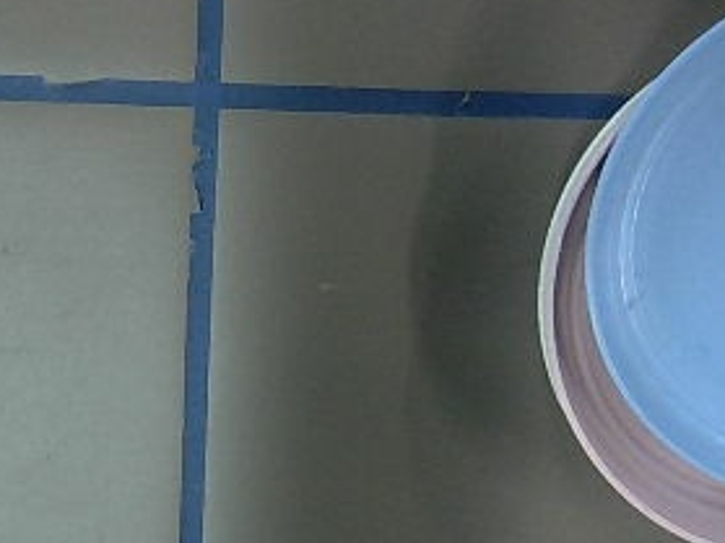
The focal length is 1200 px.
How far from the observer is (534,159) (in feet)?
1.632

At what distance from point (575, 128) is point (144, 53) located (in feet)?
0.573

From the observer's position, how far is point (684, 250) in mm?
487

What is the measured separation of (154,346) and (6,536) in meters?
0.105

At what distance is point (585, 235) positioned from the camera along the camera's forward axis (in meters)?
0.483

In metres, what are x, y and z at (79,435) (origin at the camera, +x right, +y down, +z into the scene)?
(-0.118, 0.069, 0.492)

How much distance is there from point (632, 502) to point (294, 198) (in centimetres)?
18.0

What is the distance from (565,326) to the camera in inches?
19.25

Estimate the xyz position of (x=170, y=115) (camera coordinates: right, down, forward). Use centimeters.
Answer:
(-7.7, -6.2, 47.8)

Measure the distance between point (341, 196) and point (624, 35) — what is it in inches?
5.01

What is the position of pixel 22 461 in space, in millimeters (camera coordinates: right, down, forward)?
(-143, 80, 492)

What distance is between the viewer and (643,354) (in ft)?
1.595

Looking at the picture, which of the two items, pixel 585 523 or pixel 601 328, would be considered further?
pixel 585 523

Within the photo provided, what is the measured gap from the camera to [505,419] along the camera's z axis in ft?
1.678

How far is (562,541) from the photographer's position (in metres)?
0.521

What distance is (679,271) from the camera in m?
0.488

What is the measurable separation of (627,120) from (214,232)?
16.4cm

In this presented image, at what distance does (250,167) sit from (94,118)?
0.065m

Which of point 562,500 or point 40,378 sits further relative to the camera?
point 562,500

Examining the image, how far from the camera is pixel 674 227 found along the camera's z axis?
0.484m

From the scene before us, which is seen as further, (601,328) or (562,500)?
(562,500)
